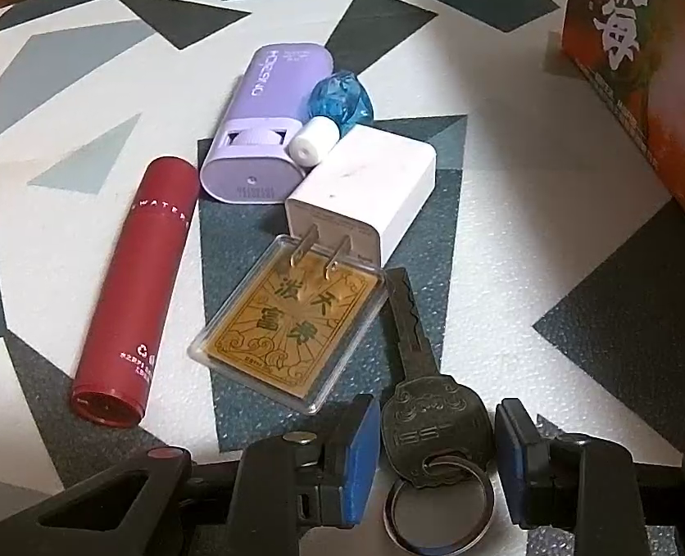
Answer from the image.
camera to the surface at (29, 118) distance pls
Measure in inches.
11.6 inches
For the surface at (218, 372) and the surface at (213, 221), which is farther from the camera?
the surface at (213, 221)
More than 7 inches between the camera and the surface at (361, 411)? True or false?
false
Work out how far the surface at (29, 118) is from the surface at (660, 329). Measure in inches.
12.4 inches
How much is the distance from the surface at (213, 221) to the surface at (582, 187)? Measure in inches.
5.7 inches
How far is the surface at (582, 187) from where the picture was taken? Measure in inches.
9.0 inches
